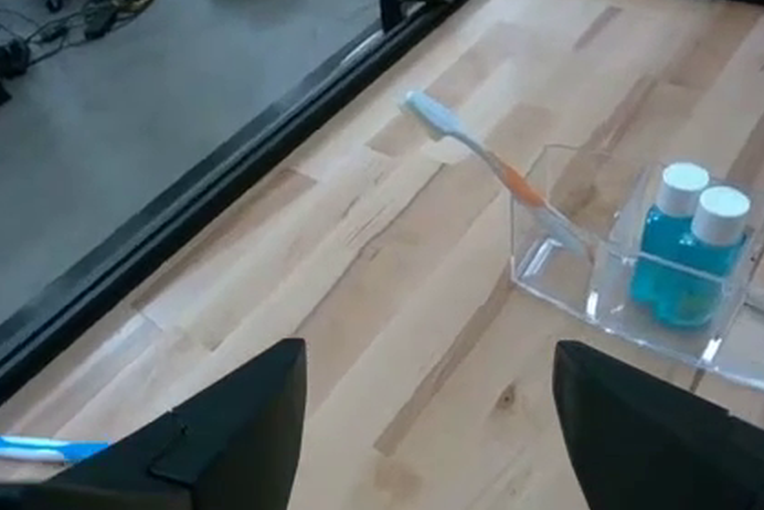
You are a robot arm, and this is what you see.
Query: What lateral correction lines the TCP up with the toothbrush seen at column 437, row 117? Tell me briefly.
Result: Just about 2 cm right.
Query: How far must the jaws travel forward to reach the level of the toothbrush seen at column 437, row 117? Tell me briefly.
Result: The toothbrush seen at column 437, row 117: 20 cm.
